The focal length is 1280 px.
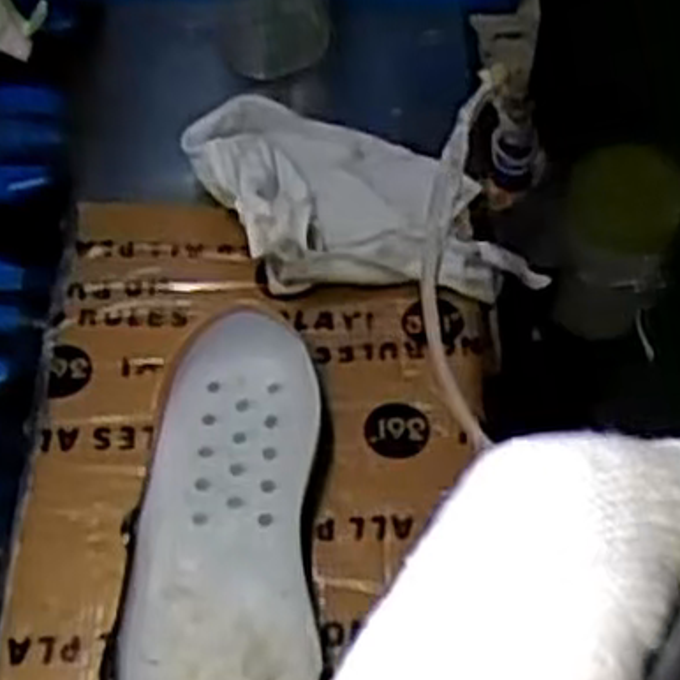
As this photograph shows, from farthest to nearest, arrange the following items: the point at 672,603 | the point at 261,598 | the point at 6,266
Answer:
the point at 6,266, the point at 261,598, the point at 672,603

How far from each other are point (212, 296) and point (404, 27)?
24.1 cm

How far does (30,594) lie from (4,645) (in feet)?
0.085

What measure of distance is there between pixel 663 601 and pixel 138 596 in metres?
0.420

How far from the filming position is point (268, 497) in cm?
61.7

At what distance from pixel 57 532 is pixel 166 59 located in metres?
0.328

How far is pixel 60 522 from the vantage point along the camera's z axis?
24.57 inches

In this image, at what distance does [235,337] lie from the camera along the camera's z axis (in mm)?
646

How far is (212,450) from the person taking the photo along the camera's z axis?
62.9 centimetres

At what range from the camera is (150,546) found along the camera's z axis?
60.3 centimetres

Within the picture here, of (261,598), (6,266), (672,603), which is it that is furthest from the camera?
(6,266)

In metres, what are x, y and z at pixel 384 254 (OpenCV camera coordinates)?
(0.024, -0.046, 0.694)

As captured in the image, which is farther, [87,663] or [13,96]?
[13,96]

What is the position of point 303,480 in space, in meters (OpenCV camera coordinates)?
(-0.017, 0.068, 0.623)

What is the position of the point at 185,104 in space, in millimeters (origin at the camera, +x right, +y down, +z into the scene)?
(-94, -144, 785)

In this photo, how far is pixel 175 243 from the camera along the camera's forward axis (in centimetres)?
70.9

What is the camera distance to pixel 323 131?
0.747 m

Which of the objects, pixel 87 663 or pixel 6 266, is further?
pixel 6 266

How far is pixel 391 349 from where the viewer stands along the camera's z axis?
26.98 inches

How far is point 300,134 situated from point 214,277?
103 millimetres

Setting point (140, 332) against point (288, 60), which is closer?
point (140, 332)

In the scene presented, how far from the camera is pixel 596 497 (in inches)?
8.13
